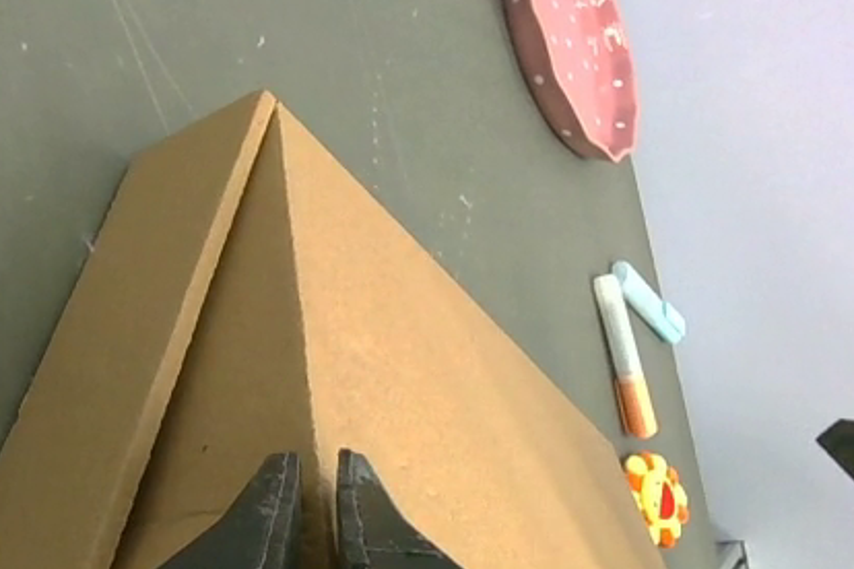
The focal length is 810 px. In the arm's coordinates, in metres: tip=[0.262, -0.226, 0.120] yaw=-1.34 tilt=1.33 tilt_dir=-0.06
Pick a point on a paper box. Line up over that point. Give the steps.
Paper box: at (254, 314)
Where the gripper would land: (312, 472)
Gap right in the picture ≈ 0.007 m (measured parallel to the ground, though from here the point appears left of the landing spot)
Gap up in the picture ≈ 0.039 m
Picture right, in the arm's axes = (cos(yaw), sin(yaw)) = (cos(-1.34), sin(-1.34)) = (0.229, -0.973)
Picture up, in the arm's axes = (-sin(yaw), cos(yaw)) = (0.973, 0.229)
Move = gap right × picture right + gap up × picture up = 0.007 × (0.229, -0.973) + 0.039 × (0.973, 0.229) = (0.040, 0.002) m
Target = tip + move = (0.262, -0.226) + (0.040, 0.002) = (0.302, -0.224) m
Distance to move = √(0.040² + 0.002²) = 0.040 m
Lined up before the move (within 0.02 m)? 0.040 ≥ 0.02, so no
